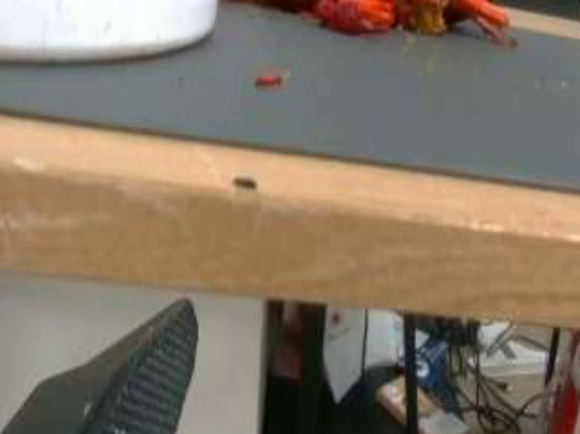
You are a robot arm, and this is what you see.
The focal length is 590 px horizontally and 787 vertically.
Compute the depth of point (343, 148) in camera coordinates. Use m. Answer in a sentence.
The camera is 0.182 metres from point (343, 148).
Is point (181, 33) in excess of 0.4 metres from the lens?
no
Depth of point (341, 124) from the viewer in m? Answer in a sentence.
It's 0.201 metres away.
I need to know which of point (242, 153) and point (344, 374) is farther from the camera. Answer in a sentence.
That's point (344, 374).
